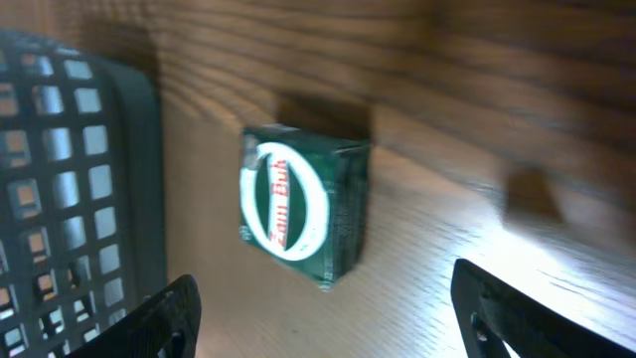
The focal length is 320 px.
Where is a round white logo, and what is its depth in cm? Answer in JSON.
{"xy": [285, 158], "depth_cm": 14.1}
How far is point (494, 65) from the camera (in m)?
0.103
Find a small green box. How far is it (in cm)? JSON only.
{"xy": [303, 170], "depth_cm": 13.5}
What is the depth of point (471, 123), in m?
0.111
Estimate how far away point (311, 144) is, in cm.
13.5
